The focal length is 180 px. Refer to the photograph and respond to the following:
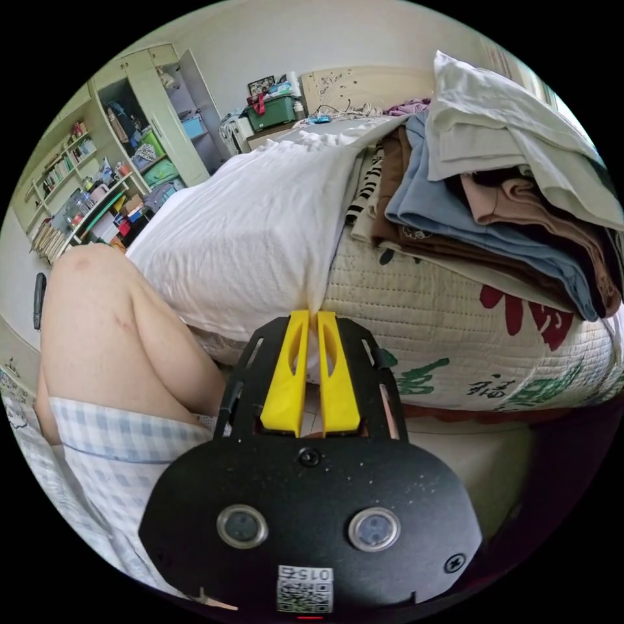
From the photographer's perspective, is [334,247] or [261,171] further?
[261,171]

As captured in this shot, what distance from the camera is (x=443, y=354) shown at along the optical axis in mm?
212

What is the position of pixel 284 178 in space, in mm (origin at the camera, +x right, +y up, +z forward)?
(-55, 308, 341)

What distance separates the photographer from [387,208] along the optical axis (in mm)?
192

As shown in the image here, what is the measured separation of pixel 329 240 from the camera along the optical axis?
0.721ft

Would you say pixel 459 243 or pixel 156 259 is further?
pixel 156 259

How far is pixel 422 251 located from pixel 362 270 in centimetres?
8.1

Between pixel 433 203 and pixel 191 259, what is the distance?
14.72 inches

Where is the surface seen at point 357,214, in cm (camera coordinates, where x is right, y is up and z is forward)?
(6.9, 14.9, 23.7)

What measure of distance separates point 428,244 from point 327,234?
126mm

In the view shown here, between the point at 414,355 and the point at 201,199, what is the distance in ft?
2.128

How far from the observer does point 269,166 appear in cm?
42.2

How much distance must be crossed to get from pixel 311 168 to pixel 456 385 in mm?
533

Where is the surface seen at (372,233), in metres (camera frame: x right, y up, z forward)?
(0.080, 0.107, 0.212)

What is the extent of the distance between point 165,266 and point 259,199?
0.774ft

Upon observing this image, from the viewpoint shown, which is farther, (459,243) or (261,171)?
(261,171)

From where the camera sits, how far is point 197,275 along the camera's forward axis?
0.271 metres

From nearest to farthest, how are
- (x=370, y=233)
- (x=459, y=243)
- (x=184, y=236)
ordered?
(x=459, y=243) → (x=370, y=233) → (x=184, y=236)

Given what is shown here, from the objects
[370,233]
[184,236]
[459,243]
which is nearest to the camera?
[459,243]

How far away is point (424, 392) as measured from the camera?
11.30 inches

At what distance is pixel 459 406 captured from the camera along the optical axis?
0.954ft

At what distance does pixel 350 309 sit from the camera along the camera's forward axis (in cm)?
23.2

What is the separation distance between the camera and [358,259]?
0.742ft
